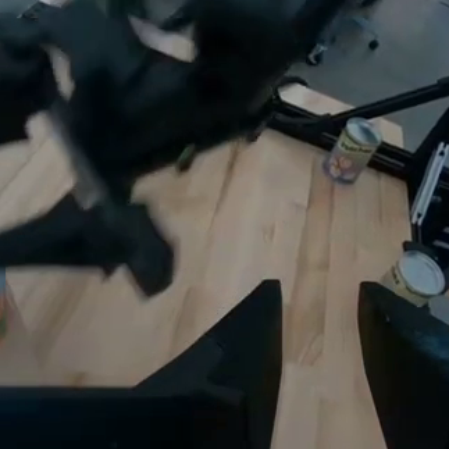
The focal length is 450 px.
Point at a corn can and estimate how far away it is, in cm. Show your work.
Position in the image: (359, 141)
Edge pixels: (333, 179), (370, 122)
Apparent span = √((370 - 333)² + (179 - 122)²) = 68 px
Physical span ≈ 11.7 cm
Distance from the camera = focal length × physical span / apparent span = 450 × 11.7 / 68 = 77.4 cm
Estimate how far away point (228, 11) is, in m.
0.212
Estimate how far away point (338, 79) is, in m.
2.961
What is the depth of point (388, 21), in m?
3.940
